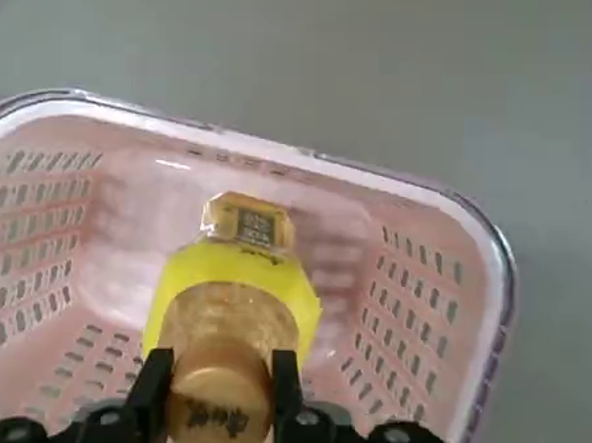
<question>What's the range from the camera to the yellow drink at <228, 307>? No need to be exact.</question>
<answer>0.16m</answer>
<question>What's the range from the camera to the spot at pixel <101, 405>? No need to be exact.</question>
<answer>0.11m</answer>
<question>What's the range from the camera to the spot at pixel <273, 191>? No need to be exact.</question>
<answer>0.42m</answer>
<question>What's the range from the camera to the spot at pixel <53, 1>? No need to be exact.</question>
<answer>0.39m</answer>
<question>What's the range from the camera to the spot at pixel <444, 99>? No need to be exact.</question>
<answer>0.43m</answer>
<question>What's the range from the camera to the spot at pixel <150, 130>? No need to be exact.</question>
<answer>0.25m</answer>
